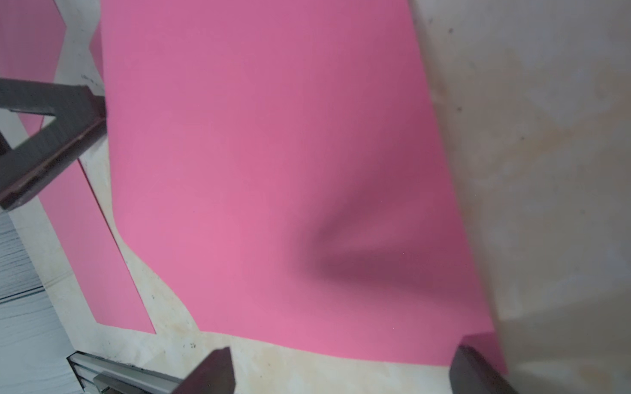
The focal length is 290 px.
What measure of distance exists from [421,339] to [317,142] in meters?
0.07

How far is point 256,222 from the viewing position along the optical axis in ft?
0.39

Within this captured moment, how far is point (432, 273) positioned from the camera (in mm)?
84

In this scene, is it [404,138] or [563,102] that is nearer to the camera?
[563,102]

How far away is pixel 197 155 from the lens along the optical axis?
0.425ft

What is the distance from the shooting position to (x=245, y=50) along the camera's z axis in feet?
0.32

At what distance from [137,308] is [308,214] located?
22.3cm

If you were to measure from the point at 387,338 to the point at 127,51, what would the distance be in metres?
0.16

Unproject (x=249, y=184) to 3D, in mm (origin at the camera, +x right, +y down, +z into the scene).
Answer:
(-25, -5, 115)

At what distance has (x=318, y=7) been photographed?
3.12 inches

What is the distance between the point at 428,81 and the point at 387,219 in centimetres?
3.8

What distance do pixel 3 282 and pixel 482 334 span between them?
807mm

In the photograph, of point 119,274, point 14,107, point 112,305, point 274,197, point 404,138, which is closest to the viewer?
point 404,138

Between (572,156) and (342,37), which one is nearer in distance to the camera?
(572,156)

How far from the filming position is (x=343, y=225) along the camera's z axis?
0.314 ft

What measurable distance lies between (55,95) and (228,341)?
0.14m

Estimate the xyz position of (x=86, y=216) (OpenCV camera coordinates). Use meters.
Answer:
(-0.186, 0.015, 0.258)

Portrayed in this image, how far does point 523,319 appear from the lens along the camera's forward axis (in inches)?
2.87

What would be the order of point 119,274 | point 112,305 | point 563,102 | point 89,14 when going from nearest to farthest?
point 563,102
point 89,14
point 119,274
point 112,305

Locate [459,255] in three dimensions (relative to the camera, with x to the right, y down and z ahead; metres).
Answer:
(0.041, 0.015, 0.078)

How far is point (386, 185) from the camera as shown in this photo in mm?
83

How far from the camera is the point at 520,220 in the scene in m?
0.07

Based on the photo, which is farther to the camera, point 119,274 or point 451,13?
point 119,274
